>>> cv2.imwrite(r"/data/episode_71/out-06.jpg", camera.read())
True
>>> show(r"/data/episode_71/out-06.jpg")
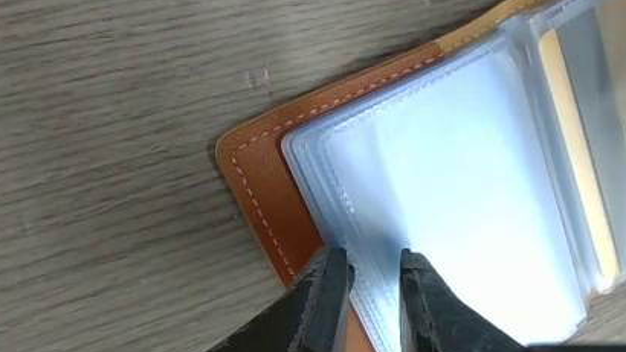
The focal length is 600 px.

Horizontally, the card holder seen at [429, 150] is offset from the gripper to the right.
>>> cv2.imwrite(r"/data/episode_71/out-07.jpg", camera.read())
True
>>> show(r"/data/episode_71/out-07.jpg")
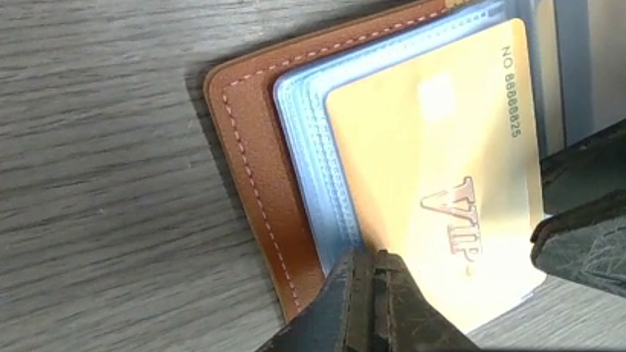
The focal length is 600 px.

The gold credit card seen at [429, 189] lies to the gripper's right.
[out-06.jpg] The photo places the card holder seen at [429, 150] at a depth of 6 inches.
